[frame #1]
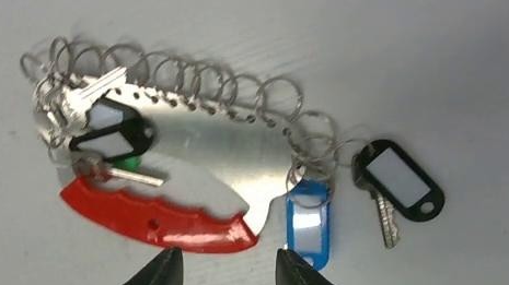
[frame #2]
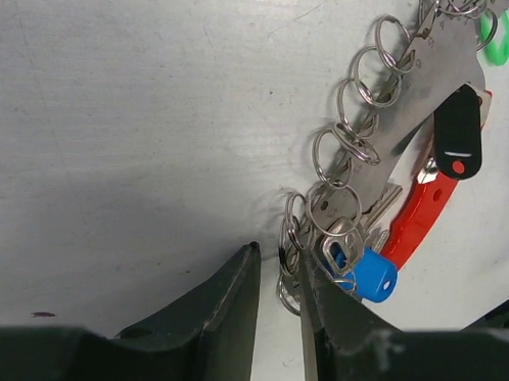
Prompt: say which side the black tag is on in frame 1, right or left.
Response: right

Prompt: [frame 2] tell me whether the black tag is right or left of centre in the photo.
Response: right

